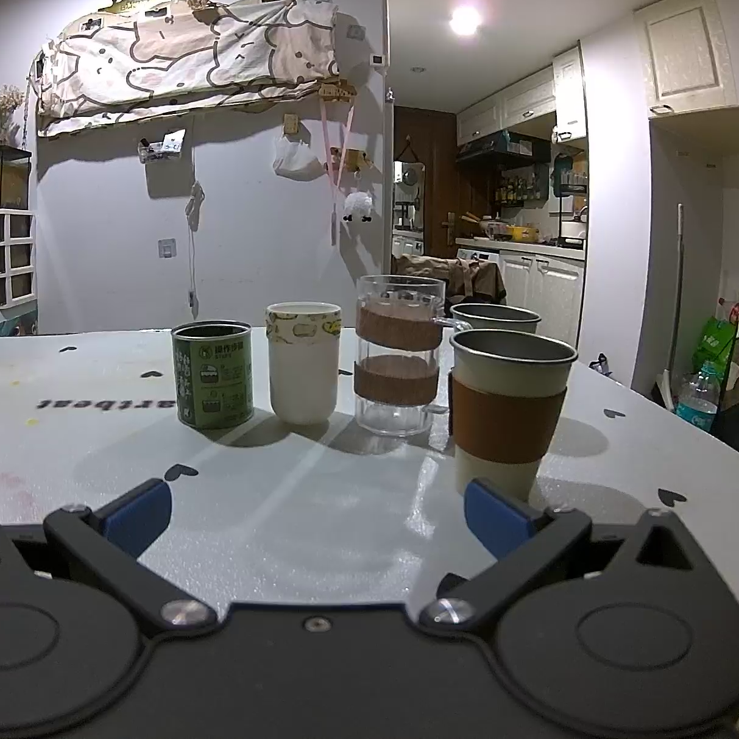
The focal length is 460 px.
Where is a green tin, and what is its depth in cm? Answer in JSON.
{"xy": [212, 373], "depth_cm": 37.1}
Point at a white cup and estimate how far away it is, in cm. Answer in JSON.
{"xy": [303, 370], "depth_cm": 37.3}
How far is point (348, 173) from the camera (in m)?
1.241
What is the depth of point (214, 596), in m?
0.198
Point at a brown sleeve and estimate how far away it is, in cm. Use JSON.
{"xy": [509, 410], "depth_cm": 24.2}
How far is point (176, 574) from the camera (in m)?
0.209
